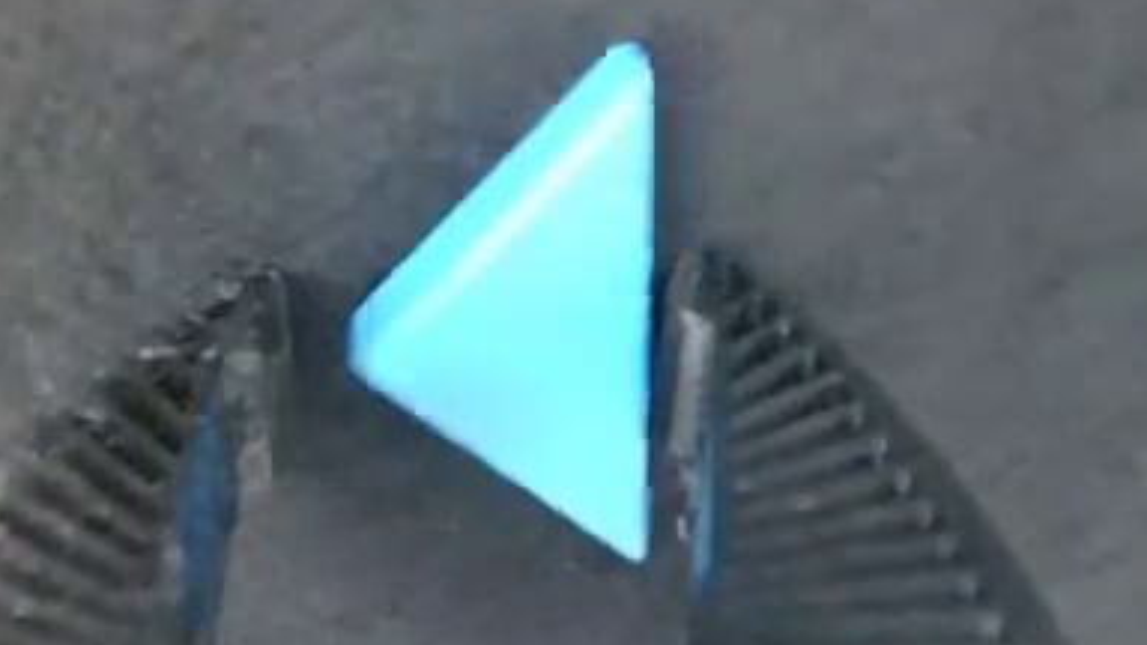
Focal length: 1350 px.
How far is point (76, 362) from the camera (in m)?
0.120
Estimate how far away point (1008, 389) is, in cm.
12.8
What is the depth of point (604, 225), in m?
0.112
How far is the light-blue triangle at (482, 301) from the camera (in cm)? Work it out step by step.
True size: about 2.5 cm
Endpoints: (362, 301), (652, 301)
Size in the image = 652 - 362 = 290 px
Distance = focal length * true size / size in the image = 1350 * 2.5 / 290 = 11.6 cm
